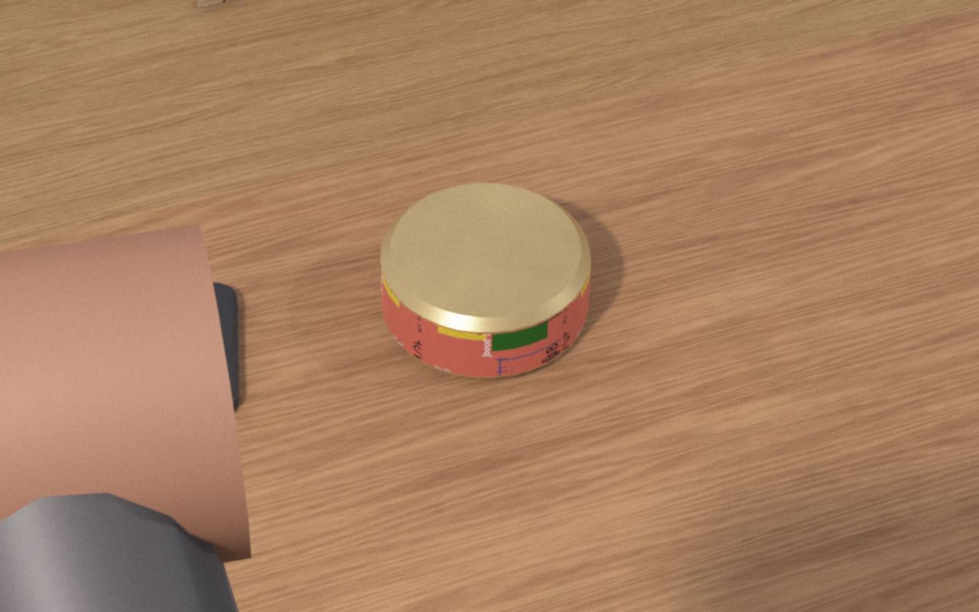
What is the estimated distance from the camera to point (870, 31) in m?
2.182

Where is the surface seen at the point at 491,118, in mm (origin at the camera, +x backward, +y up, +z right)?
(-2091, 171, 2)

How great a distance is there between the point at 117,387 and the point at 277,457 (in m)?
0.511

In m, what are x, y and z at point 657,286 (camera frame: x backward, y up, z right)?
(-0.959, 0.008, 0.070)

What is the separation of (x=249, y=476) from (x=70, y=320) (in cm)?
50.3

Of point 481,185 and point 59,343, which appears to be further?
point 481,185

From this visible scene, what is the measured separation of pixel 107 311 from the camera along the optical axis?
0.388 m

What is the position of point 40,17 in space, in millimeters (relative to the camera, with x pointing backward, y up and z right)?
(-2183, 275, -427)

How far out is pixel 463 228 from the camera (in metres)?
0.931

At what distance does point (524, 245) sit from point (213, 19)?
1.313 metres

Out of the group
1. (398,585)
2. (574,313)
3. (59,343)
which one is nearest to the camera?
(59,343)

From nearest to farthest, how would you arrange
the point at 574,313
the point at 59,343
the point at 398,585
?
the point at 59,343 < the point at 398,585 < the point at 574,313

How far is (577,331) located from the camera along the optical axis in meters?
0.929

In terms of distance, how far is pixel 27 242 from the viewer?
973 millimetres

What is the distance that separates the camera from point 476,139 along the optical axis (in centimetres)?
102.1

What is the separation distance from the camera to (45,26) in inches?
85.59

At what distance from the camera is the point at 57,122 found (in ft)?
6.826

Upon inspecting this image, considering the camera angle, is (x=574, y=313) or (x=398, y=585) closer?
(x=398, y=585)

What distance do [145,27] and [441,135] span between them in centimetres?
32.0

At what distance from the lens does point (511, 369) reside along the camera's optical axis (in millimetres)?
915

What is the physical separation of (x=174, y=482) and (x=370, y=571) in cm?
47.2

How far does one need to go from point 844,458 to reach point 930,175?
17.1 cm

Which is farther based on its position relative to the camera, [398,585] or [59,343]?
[398,585]
